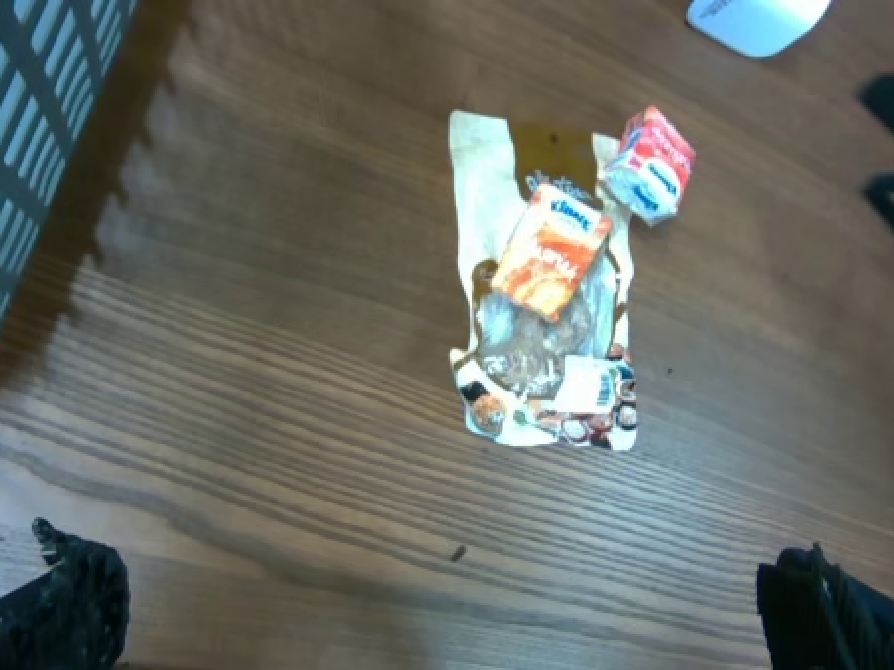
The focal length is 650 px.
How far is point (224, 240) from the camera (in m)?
0.391
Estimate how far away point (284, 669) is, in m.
0.406
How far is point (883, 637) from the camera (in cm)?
7.0
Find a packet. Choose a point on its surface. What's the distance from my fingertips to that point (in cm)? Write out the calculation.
Where the fingertips would meet: pixel (441, 586), depth ≈ 9.5 cm
Packet: pixel (546, 373), depth ≈ 43.4 cm
Ahead = object depth - fingertip depth = 43.4 - 9.5 = 33.9 cm
Right of the fingertips ≈ 6.7 cm
Down from the fingertips ≈ -2.4 cm
Straight-line distance = sqrt(ahead^2 + right^2 + down^2) = sqrt(33.9^2 + 6.7^2 + (-2.4)^2) = 34.6 cm
